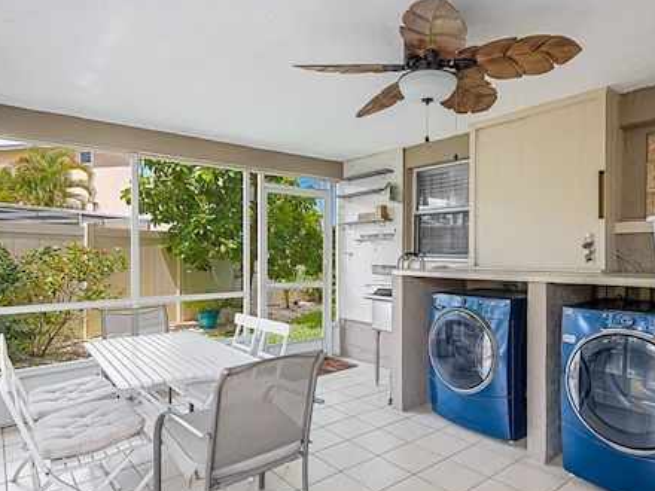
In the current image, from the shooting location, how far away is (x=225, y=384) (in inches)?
66.7

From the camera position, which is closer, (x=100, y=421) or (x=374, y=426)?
(x=100, y=421)

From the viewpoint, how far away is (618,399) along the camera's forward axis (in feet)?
7.57

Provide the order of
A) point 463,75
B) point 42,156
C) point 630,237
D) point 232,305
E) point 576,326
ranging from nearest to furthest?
point 463,75 < point 576,326 < point 630,237 < point 42,156 < point 232,305

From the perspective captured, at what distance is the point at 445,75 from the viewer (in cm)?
196

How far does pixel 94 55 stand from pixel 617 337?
11.0 feet

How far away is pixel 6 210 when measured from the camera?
365 centimetres

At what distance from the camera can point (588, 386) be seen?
240 centimetres

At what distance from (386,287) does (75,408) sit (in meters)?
3.19

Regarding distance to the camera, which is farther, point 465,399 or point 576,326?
point 465,399

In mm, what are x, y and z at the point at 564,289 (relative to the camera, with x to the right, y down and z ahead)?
(1574, 292, 2809)

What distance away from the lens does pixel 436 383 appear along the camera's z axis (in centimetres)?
335

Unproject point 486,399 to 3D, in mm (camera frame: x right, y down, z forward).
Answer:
(1112, 1078, 2974)

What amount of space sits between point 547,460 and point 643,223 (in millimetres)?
1739

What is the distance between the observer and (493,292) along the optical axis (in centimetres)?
336

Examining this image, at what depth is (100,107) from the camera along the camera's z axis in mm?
3556

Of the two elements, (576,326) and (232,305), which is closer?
(576,326)

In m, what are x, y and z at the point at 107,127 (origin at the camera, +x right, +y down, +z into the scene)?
(-1.89, -1.02, 3.92)

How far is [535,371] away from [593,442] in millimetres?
503

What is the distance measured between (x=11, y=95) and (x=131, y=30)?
5.28ft

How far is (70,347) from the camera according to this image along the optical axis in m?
3.93

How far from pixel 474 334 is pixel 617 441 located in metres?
1.07

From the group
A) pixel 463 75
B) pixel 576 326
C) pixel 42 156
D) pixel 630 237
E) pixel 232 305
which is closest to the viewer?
pixel 463 75
